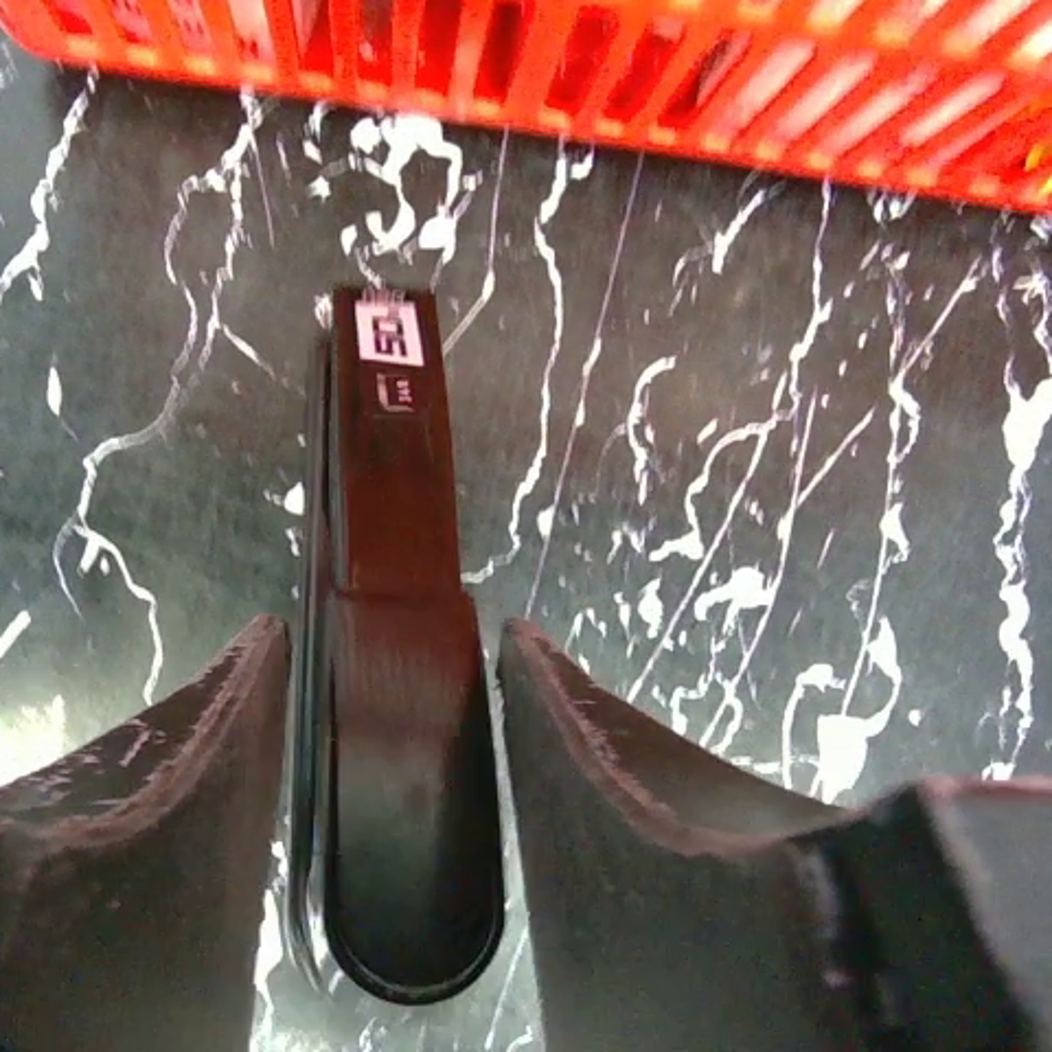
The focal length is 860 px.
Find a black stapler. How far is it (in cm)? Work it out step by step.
Location: (395, 415)
Edges: (396, 290), (396, 1002)
Size in the image = 1002 - 290 = 712 px
Real size ≈ 13.7 cm
Distance from the camera = focal length · real size / size in the image = 860 · 13.7 / 712 = 16.5 cm
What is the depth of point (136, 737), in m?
0.093
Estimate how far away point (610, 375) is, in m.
0.230
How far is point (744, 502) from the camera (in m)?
0.229
